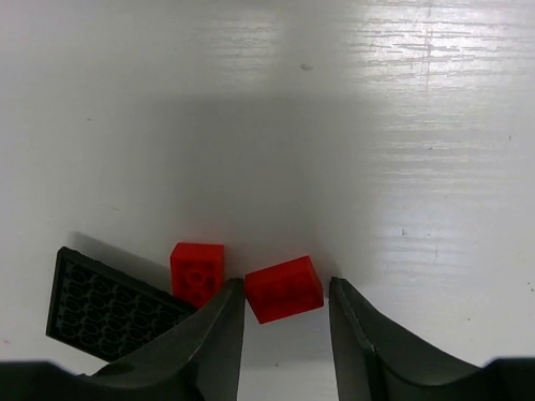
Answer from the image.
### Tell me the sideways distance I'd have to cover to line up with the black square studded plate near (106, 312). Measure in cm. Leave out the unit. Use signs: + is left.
+6.4

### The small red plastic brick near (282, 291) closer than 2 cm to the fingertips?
yes

